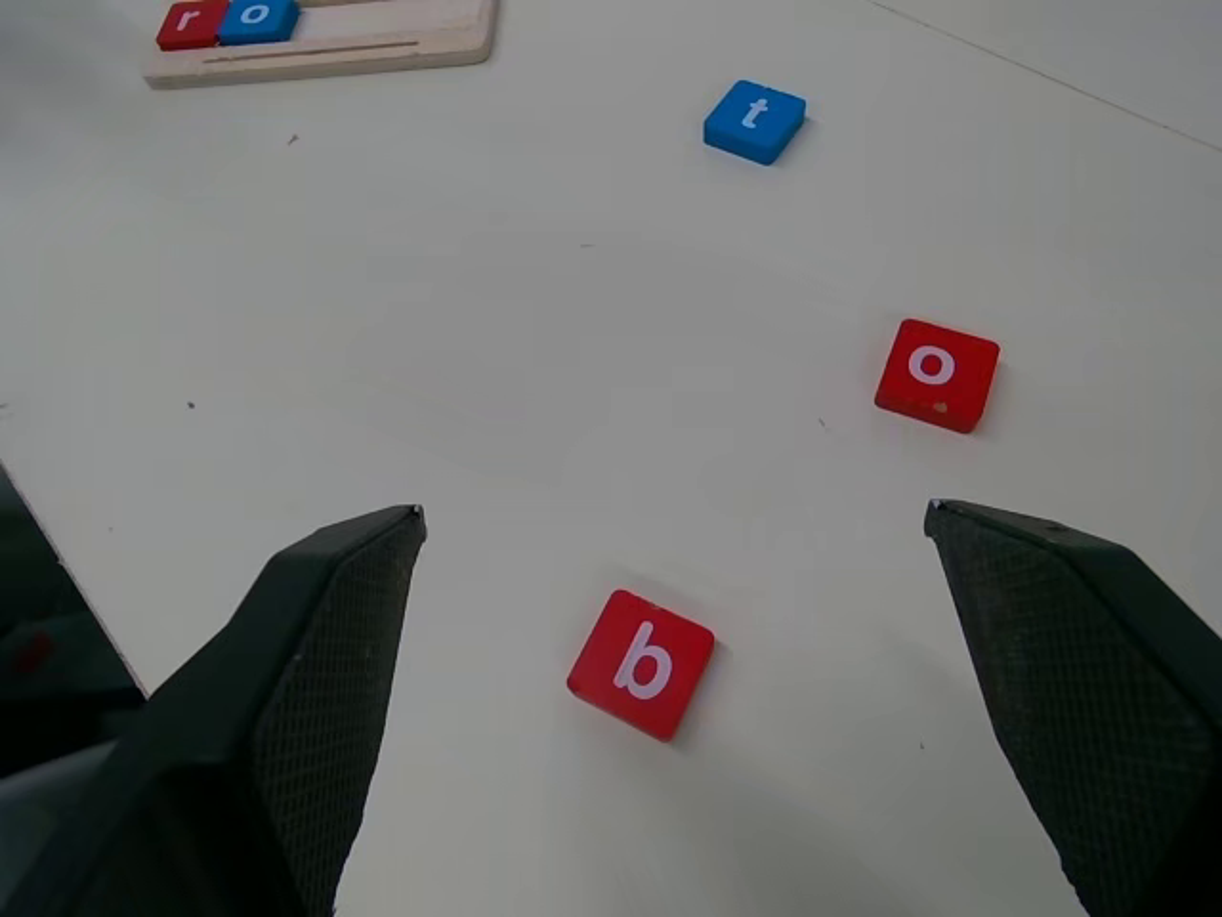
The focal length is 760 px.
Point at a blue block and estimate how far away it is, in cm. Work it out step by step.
Position in the image: (757, 119)
Opposite edges: (715, 109), (793, 135)
Span in pixels = √((793 - 715)² + (135 - 109)²) = 82 px
Physical span ≈ 3.2 cm
Depth = focal length × physical span / span in pixels = 760 × 3.2 / 82 = 29.7 cm
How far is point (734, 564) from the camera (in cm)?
21.4
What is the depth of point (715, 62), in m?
0.315
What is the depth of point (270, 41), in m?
0.357
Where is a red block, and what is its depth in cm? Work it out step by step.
Position in the image: (642, 660)
Opposite edges: (590, 637), (694, 690)
Span in pixels = √((694 - 590)² + (690 - 637)²) = 117 px
Physical span ≈ 3.0 cm
Depth = focal length × physical span / span in pixels = 760 × 3.0 / 117 = 19.5 cm
